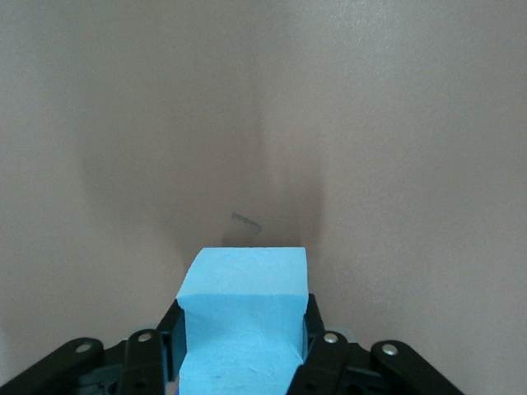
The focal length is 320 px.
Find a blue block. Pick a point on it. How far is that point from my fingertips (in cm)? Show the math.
Where the fingertips would meet: at (246, 321), depth ≈ 16.4 cm
Blue block: at (242, 296), depth ≈ 13.4 cm
Forward = object depth − fingertip depth = 13.4 − 16.4 = -3.0 cm
Right of the fingertips ≈ 0.0 cm
Down from the fingertips ≈ -2.2 cm
Total distance = √(forward² + right² + down²) = √((-3.0)² + 0.0² + (-2.2)²) = 3.7 cm
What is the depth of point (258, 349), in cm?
13.5
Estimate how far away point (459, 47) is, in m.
0.17
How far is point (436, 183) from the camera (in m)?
0.18
